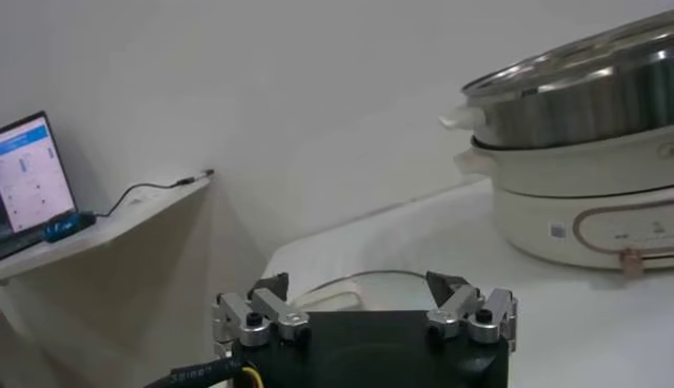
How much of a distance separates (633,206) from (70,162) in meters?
1.052

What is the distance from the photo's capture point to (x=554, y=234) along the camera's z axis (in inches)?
14.73

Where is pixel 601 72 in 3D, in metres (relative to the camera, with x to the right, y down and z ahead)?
(0.222, -0.106, 0.290)

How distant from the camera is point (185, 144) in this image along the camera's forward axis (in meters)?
0.782

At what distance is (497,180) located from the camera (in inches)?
17.12

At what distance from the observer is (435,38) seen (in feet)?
2.230

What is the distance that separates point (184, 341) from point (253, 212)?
43.2 cm

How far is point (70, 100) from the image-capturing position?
0.777m

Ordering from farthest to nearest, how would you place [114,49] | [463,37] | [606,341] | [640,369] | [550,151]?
[114,49]
[463,37]
[550,151]
[606,341]
[640,369]

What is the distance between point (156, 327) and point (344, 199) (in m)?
0.629

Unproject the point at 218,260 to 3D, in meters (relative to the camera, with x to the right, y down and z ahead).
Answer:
(-0.302, 0.158, 0.857)

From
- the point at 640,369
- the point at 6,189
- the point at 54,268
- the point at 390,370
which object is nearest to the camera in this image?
the point at 390,370

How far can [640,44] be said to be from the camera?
27.7 centimetres

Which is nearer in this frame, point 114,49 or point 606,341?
point 606,341

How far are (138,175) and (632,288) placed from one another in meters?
0.911

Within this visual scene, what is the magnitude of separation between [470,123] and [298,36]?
0.444 meters

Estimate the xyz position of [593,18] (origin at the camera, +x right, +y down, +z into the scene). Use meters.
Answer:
(0.481, -0.339, 0.651)

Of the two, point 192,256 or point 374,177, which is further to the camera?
point 192,256

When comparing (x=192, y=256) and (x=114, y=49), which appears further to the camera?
(x=192, y=256)

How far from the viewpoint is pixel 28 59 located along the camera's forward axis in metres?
0.758

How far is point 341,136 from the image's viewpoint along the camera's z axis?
0.749 meters

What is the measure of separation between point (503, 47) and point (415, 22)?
0.596 feet

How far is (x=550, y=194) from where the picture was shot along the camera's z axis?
36.5 cm
